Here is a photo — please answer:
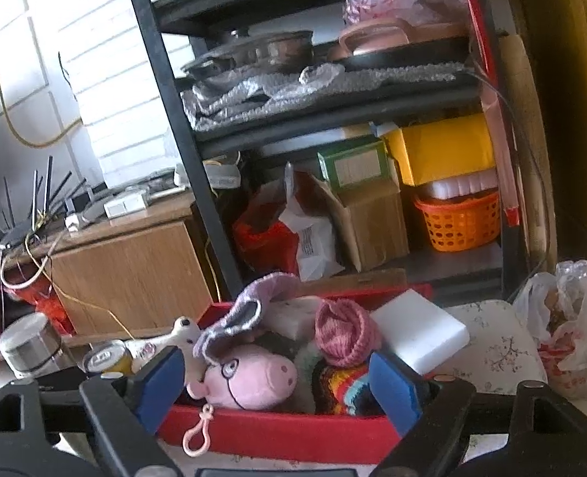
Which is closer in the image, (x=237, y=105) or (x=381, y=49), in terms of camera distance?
(x=381, y=49)

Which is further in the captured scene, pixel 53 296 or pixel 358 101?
pixel 53 296

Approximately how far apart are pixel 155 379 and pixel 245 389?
25.5cm

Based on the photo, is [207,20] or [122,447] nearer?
[122,447]

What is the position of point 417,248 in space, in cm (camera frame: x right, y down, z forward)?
(27.8, 2.0, 89.4)

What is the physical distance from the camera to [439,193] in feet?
2.697

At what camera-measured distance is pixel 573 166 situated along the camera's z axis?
77.8 cm

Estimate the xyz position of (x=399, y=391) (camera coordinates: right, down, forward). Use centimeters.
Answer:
(2.7, 3.8, 9.6)

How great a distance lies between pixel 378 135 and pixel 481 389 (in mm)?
697

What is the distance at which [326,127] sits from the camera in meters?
0.674

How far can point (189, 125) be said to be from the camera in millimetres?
682

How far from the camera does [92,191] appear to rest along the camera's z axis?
93.4 cm

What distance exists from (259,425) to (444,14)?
669mm

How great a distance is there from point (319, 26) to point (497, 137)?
0.557 metres

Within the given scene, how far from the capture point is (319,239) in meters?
0.861

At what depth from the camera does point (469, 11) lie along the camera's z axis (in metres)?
0.557

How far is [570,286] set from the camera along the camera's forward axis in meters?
0.574

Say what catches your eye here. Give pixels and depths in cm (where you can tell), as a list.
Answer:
- white sponge block [419, 329]: 33.8 cm
- plastic bag [576, 324]
- pink pig plush [254, 376]: 32.7 cm
- purple cloth [240, 310]: 33.3 cm
- red box [284, 434]: 32.2 cm
- pink knitted hat [347, 332]: 33.0 cm
